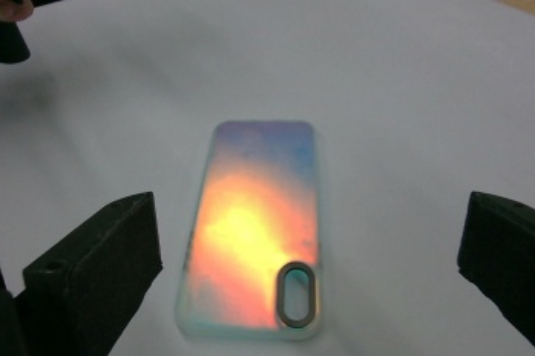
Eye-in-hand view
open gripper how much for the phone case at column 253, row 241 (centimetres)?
roughly 8 centimetres
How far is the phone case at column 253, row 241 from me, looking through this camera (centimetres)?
roughly 20 centimetres
